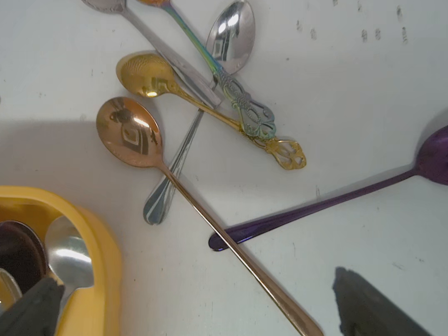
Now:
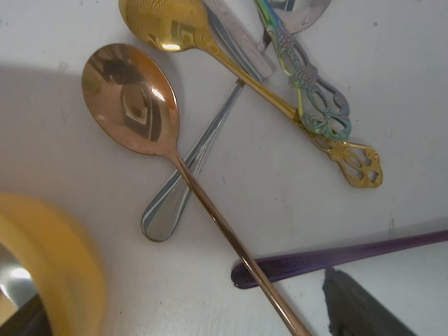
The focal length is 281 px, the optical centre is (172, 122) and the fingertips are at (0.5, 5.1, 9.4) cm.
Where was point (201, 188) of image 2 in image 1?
[182, 185]
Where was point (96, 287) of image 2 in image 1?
[115, 260]
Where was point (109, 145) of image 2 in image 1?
[117, 164]
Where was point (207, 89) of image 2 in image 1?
[178, 118]
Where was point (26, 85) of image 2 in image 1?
[60, 132]
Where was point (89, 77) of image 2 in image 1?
[100, 120]
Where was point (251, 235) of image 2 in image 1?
[220, 212]
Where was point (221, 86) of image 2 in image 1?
[188, 115]
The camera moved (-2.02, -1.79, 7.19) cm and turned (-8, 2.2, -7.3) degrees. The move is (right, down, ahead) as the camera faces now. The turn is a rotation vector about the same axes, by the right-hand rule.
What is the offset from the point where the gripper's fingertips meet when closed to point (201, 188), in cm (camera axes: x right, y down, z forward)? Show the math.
In image 1: (182, 185)
Lens distortion: small
Without the rotation = (182, 185) rotated by (8, -2.2, 7.3) degrees = (166, 145)
Disparity in y = 145 − 188 = -43 px
Pixels from centre = 145 − 122 = 23 px
Depth = (focal length × move down − pixels from centre × move ahead) ÷ disparity = (281 × (-1.79) − 23 × 7.19) ÷ (-43) = (-502.99 − 165.37) ÷ (-43) = -668.36 ÷ (-43) = 15.5 cm
Right of the camera ≈ 1.6 cm
Down from the camera ≈ 3.4 cm
From the fingertips = (right, down, depth) − fingertips = (1.6, 3.4, 15.5) − (0.5, 5.1, 9.4) = (1.1, -1.7, 6.1) cm
Between the fingers? no
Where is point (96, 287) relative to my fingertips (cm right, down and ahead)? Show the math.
In image 1: (115, 260)
Lens distortion: small
Without the rotation = (115, 260) rotated by (8, -2.2, 7.3) degrees = (93, 207)
Disparity in y = 207 − 287 = -80 px
Pixels from centre = 207 − 122 = 85 px
Depth = (focal length × move down − pixels from centre × move ahead) ÷ disparity = (281 × (-1.79) − 85 × 7.19) ÷ (-80) = (-502.99 − 611.15) ÷ (-80) = -1114.14 ÷ (-80) = 13.9 cm
Right of the camera ≈ -3.8 cm
Down from the camera ≈ 7.6 cm
From the fingertips = (right, down, depth) − fingertips = (-3.8, 7.6, 13.9) − (0.5, 5.1, 9.4) = (-4.3, 2.5, 4.5) cm
Between the fingers? no
